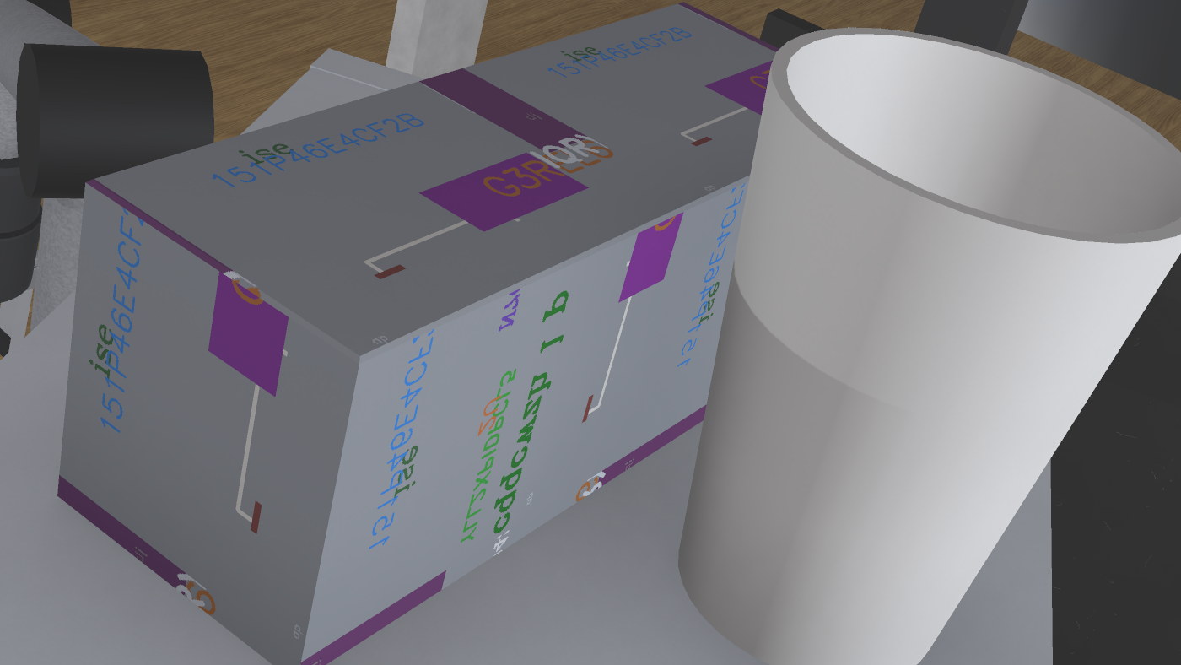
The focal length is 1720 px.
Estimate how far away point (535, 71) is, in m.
0.393
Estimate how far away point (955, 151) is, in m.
0.360
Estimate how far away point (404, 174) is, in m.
0.336
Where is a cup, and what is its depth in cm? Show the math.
Pixel: (908, 332)
Endpoints: (721, 325), (1090, 395)
Size in pixels = sqrt((1090 - 721)^2 + (395 - 325)^2) = 376 px
True size: about 7.0 cm
Depth = focal length * true size / size in pixels = 1720 * 7.0 / 376 = 32.0 cm
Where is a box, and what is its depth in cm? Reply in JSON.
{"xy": [407, 323], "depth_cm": 29.1}
